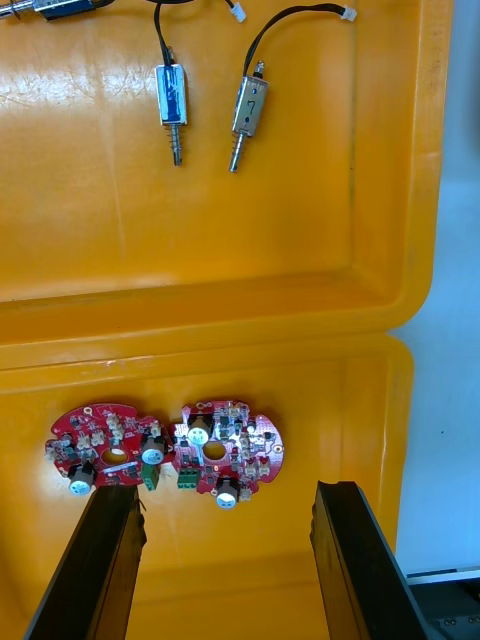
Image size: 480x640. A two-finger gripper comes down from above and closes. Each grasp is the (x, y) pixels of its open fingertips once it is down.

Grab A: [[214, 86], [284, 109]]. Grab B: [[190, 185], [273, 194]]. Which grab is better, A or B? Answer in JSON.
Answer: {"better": "A", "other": "misses"}

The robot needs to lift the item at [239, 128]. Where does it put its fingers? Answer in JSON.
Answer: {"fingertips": [[213, 119], [272, 136]]}

